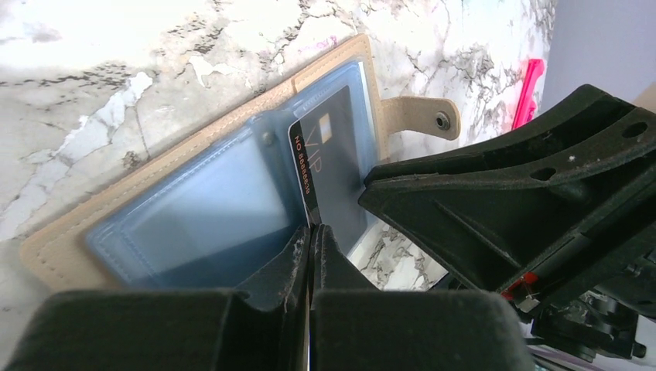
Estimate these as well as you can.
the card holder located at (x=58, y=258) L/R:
left
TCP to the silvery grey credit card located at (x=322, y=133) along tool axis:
0.03m
